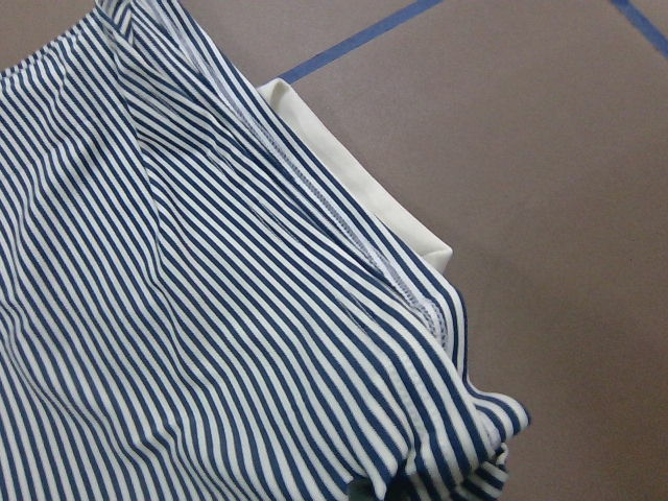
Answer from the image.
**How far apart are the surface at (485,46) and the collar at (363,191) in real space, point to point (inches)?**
The distance is about 5.4 inches.

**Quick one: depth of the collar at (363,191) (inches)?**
Its depth is about 11.3 inches.

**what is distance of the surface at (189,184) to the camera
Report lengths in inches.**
11.2 inches.

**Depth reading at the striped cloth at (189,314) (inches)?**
Depth: 10.0 inches.

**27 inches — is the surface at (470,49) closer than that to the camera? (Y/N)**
Y

